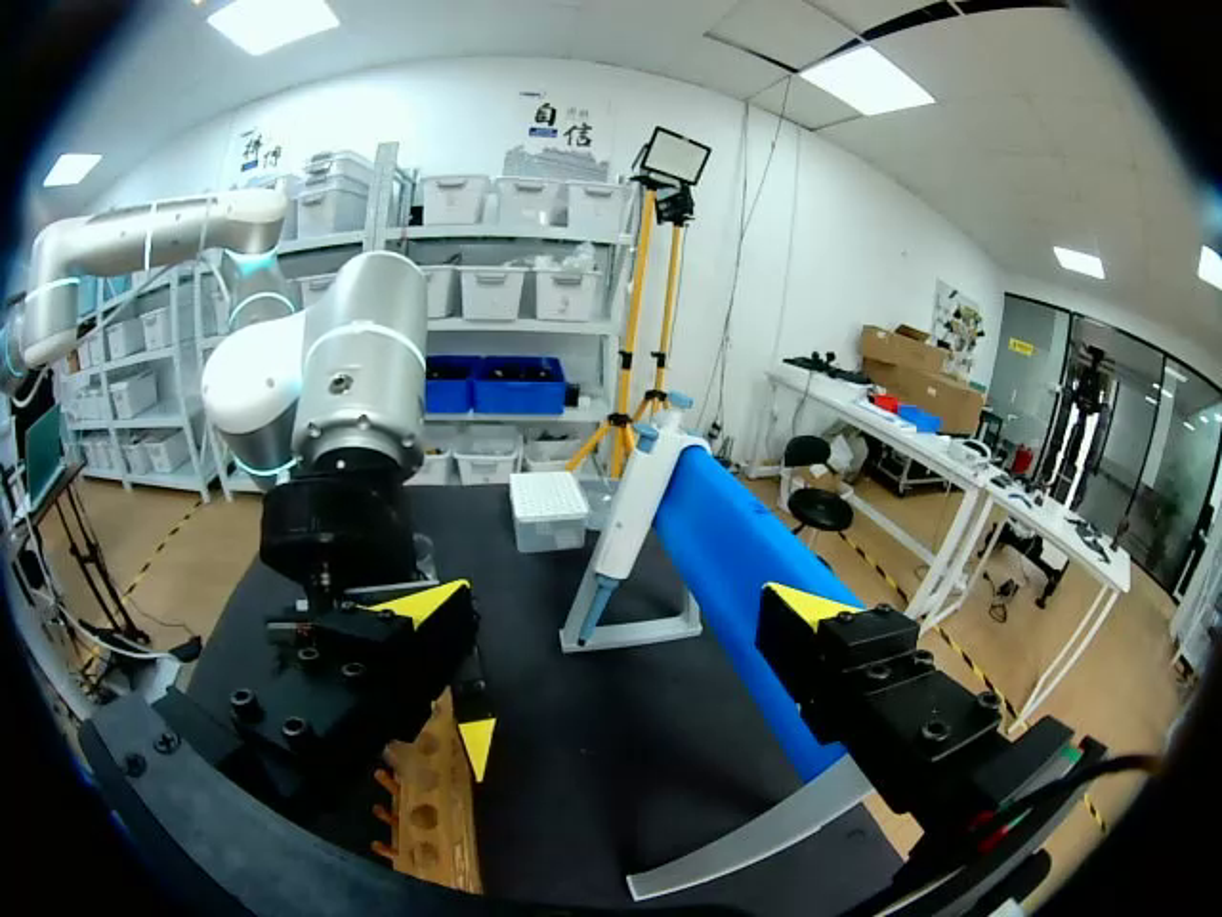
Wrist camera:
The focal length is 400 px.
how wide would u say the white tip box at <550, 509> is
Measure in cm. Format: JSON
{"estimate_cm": 10.8}

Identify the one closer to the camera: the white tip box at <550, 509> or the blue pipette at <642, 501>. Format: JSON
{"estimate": "blue pipette"}

